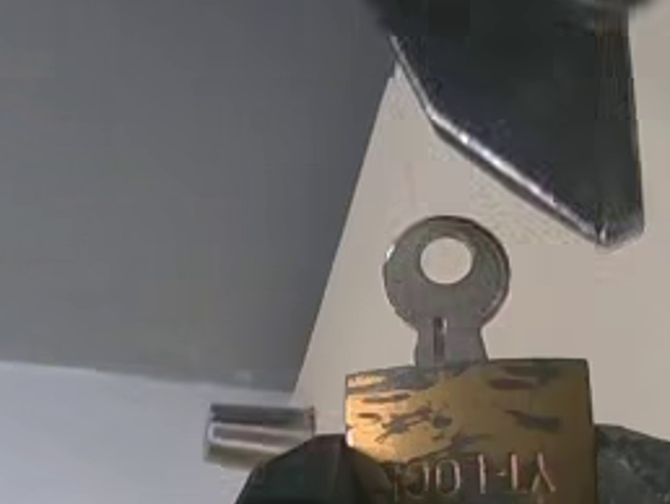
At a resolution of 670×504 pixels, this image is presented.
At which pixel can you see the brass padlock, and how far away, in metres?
(468, 489), 0.089 metres

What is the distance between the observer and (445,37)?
113mm

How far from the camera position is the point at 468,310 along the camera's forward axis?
0.108 metres

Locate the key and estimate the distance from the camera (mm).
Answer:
(447,287), 110 mm

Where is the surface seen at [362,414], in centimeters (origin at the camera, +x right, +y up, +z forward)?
(0.3, -1.6, 9.8)

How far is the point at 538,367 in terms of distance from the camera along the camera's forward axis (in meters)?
0.095

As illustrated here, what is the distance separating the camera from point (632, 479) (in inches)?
3.25

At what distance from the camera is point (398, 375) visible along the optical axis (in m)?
0.100

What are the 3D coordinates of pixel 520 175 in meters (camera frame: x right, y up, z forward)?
(0.021, 0.008, 0.114)

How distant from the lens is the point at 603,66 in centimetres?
10.9

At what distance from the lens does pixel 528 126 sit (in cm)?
11.2

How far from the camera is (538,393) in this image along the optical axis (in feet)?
0.304
